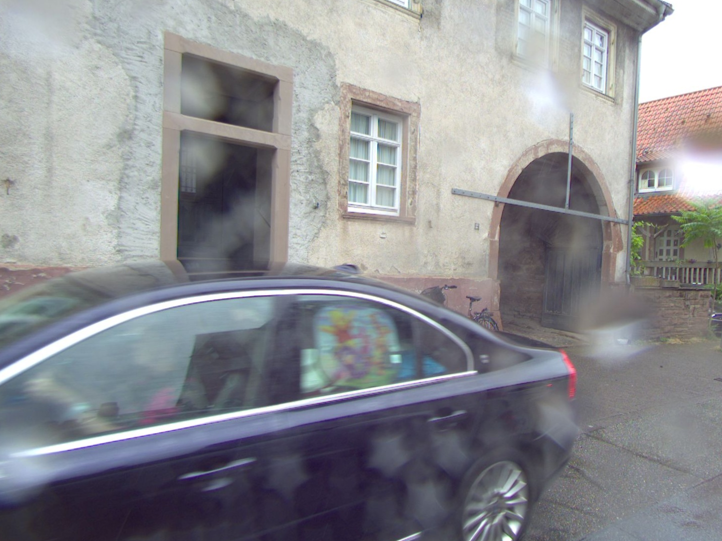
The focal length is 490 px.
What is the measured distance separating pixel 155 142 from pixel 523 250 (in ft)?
31.5

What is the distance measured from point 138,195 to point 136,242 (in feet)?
1.56

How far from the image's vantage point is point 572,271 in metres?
11.1

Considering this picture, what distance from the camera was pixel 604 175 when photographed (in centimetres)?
1024

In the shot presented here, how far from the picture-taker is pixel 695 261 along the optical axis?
663 inches

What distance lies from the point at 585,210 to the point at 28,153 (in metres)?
10.1

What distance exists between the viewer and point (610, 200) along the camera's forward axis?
10407mm

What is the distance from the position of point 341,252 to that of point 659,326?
8922 mm

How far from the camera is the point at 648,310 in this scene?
1115 cm

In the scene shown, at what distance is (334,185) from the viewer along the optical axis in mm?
6630

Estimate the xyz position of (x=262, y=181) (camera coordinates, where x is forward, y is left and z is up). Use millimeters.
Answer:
(7682, 1490, 1313)

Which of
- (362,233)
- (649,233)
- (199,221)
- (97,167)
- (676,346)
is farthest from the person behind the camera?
(649,233)

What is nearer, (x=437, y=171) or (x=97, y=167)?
(x=97, y=167)

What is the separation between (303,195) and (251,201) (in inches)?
67.1

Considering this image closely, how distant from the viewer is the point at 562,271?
11.4 meters

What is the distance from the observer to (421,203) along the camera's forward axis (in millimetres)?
7492

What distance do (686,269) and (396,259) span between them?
1643 cm

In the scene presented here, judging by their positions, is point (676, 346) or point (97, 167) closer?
point (97, 167)

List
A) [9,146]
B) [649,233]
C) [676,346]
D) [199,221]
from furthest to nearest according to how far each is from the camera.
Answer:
[649,233], [676,346], [199,221], [9,146]

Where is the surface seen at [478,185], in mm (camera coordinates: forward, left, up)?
(8108, -1958, 1358)

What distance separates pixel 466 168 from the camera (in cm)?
799

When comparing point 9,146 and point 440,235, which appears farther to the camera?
point 440,235

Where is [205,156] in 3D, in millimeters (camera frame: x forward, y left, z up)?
(7563, 2305, 1630)
